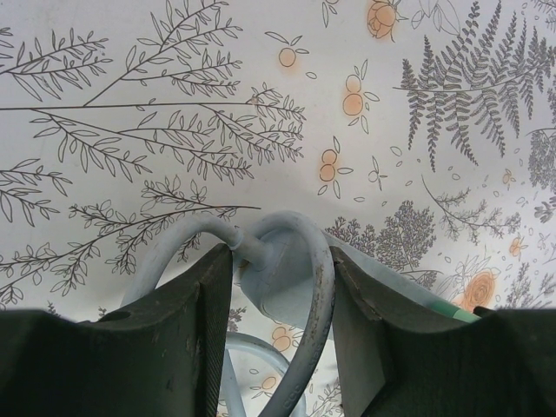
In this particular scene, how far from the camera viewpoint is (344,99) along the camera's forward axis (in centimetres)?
17.0

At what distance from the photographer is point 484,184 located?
0.790 ft

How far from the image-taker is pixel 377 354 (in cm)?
6.5

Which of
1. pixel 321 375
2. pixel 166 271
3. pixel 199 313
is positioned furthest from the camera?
pixel 321 375

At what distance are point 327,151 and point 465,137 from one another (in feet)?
0.36

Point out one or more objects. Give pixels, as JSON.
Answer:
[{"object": "cable", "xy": [178, 235]}]

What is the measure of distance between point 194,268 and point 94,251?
0.05 m

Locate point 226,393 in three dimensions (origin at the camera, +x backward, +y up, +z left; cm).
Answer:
(-17.6, -9.6, 2.5)

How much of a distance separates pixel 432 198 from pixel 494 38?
107mm

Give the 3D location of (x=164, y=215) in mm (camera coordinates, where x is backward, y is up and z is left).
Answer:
(-143, -2, 46)

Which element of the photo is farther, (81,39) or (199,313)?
(81,39)

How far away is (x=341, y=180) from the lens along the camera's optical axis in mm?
181

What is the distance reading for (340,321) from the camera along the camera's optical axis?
0.340 feet

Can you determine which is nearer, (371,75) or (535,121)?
(371,75)

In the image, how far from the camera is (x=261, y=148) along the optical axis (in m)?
0.16

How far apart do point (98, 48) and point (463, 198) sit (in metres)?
0.23

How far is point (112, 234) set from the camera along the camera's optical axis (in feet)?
0.44

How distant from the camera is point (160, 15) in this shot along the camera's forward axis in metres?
0.12
